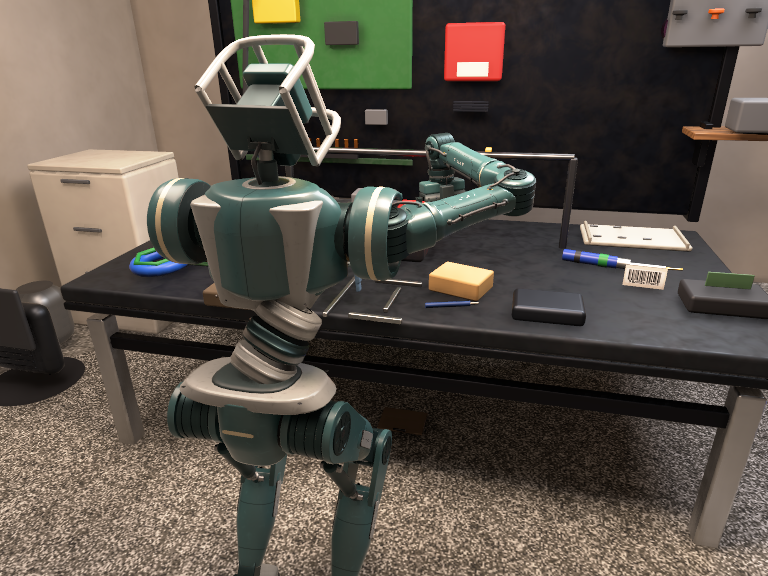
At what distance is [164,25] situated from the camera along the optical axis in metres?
3.59

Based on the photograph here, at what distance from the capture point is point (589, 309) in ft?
5.19

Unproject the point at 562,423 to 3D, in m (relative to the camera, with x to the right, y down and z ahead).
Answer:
(0.707, 0.537, 2.132)

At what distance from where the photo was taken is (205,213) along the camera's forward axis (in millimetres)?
981

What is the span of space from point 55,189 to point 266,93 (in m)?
2.15

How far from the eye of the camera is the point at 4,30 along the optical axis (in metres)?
2.75

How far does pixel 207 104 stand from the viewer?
3.194 feet

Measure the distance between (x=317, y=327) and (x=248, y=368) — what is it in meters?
0.15

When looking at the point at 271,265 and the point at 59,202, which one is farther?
the point at 59,202

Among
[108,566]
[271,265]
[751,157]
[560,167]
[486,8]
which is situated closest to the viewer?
[271,265]

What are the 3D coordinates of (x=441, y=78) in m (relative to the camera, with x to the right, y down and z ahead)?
(0.272, -0.992, 2.546)

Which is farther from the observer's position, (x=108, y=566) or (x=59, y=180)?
(x=59, y=180)

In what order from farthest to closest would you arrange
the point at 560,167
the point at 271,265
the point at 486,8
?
the point at 560,167 > the point at 486,8 > the point at 271,265

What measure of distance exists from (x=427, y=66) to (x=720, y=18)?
119.8 cm

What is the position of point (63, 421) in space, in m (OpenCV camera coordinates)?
(-1.306, 0.544, 2.193)

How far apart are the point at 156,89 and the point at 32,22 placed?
3.081 ft

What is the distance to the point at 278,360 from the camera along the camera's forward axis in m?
1.01

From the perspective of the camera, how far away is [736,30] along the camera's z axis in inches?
83.78

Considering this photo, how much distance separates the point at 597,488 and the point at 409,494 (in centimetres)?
63.7

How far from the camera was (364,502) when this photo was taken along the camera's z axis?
4.430ft

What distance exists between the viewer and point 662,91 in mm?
2348

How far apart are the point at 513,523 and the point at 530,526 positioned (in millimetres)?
52
